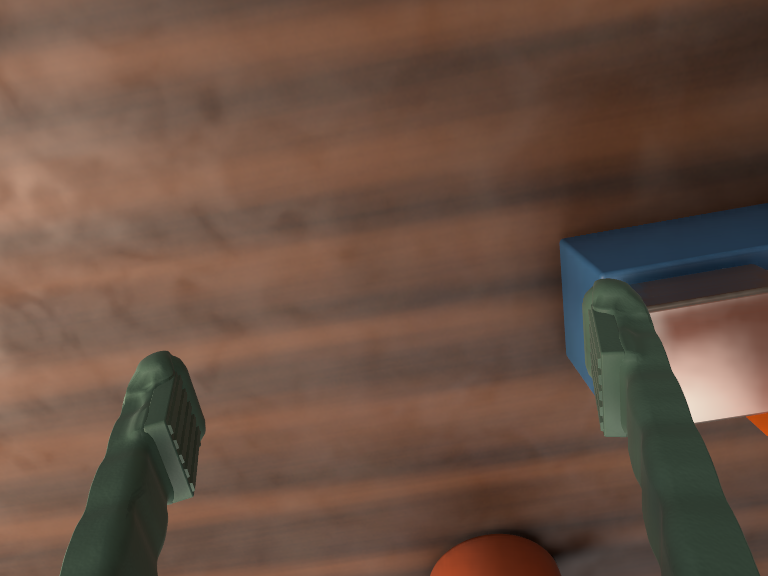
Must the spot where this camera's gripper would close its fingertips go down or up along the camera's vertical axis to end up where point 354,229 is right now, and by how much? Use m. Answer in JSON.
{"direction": "up", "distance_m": 0.049}

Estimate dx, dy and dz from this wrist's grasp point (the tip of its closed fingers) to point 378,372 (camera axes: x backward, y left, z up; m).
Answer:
(-0.086, 0.003, -0.018)

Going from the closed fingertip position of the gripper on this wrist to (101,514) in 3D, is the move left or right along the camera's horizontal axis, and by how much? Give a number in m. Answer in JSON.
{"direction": "left", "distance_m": 0.059}

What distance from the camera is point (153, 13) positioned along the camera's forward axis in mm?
204

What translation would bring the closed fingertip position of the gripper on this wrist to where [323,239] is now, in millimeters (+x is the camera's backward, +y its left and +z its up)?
(-62, 27, 44)

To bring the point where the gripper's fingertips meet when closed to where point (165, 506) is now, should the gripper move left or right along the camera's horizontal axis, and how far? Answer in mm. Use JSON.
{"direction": "left", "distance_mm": 55}

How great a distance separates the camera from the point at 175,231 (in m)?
0.234

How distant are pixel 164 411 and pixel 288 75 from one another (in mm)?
138

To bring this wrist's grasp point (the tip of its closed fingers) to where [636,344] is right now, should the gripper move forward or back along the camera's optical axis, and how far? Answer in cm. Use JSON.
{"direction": "back", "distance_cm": 4.2}

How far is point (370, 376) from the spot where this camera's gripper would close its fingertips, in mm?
90

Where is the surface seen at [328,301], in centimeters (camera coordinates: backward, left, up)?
(-24.8, 2.6, -0.6)

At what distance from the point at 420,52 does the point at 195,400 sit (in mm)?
153

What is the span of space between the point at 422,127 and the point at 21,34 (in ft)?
0.519

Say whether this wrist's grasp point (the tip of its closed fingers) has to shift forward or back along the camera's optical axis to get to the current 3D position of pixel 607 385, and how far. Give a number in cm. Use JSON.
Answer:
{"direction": "back", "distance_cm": 4.1}

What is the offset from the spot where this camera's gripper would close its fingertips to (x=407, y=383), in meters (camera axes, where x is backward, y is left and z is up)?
(-0.089, -0.011, -0.024)

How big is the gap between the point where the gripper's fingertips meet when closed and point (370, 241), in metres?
0.076

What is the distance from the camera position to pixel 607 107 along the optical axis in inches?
8.62

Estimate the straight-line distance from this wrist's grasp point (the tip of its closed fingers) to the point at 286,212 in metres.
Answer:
0.090

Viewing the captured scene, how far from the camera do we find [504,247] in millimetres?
240

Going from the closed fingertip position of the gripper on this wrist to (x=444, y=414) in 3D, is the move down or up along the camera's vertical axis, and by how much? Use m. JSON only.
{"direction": "down", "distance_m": 0.041}
